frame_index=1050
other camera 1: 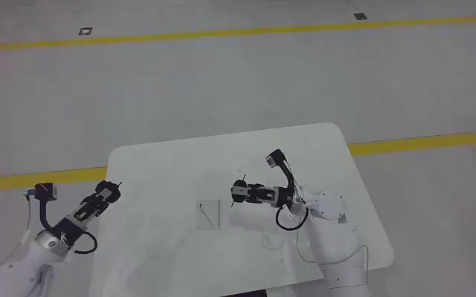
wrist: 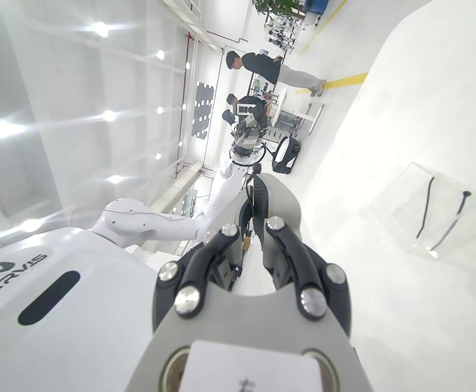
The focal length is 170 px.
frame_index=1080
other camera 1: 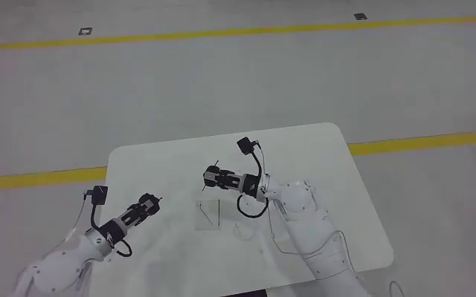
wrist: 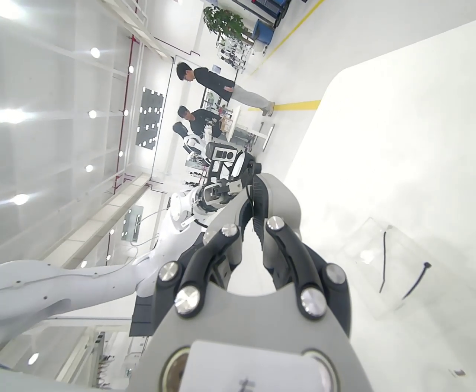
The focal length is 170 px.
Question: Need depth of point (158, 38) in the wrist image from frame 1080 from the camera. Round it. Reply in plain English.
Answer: The depth is 18 feet.

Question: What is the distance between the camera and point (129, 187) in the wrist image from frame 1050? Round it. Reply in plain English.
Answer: The camera is 16 feet from point (129, 187) in the wrist image from frame 1050.

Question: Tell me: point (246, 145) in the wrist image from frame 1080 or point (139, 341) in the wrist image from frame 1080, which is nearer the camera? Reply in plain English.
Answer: Point (246, 145) in the wrist image from frame 1080, I think.

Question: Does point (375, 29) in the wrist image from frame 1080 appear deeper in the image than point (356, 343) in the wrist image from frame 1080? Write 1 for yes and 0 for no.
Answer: 1

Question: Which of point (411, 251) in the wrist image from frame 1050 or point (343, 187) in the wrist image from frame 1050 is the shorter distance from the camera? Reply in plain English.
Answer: Point (411, 251) in the wrist image from frame 1050, it seems.

